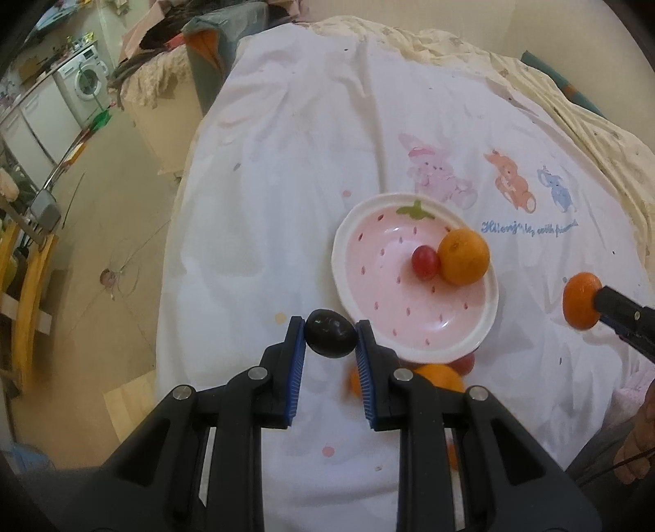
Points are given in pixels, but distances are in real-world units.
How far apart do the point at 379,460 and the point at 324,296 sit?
6.38 inches

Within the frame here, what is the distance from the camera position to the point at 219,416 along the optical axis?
5.5 centimetres

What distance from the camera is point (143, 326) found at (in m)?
0.66

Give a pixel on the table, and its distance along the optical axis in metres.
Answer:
(287, 205), 0.269 metres

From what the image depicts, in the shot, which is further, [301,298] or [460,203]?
[460,203]

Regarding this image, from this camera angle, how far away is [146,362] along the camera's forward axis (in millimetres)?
618

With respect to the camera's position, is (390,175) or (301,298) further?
(390,175)

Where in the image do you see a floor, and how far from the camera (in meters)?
[115, 229], 0.807 meters

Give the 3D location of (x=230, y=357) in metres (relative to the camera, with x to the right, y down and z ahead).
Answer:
(-0.081, 0.078, 0.187)

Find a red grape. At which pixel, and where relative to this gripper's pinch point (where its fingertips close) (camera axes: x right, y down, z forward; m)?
(425, 263), offset (0.100, -0.034, 0.121)

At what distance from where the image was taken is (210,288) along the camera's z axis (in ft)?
0.71

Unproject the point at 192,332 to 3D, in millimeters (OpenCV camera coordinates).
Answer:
(-124, 63, 198)

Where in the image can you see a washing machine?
[84,78]

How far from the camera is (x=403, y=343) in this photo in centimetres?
22.0

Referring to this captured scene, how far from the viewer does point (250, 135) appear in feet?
0.96

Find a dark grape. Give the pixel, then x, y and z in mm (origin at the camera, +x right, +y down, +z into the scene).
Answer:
[330,339], at (1, 34, 109)

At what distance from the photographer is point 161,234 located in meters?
0.81

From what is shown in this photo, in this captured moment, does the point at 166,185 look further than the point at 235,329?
Yes

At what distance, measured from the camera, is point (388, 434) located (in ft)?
0.60

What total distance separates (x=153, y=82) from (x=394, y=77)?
0.61 meters

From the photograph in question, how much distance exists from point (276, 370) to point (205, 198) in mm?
251

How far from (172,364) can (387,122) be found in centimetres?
45.5

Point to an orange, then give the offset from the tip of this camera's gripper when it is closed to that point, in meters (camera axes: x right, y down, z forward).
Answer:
[465,257], offset (0.140, -0.041, 0.104)
